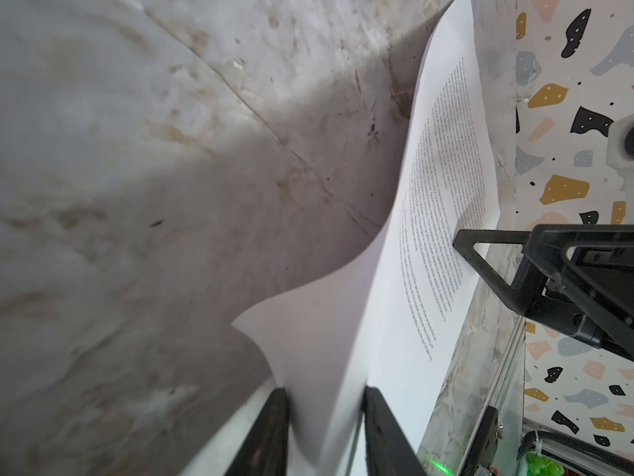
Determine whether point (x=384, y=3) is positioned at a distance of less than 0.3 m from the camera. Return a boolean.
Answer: true
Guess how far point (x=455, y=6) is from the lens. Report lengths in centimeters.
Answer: 19 cm
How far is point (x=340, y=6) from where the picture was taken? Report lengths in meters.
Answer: 0.12 m
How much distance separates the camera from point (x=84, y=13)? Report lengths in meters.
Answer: 0.07 m
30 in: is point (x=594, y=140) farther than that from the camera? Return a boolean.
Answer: false
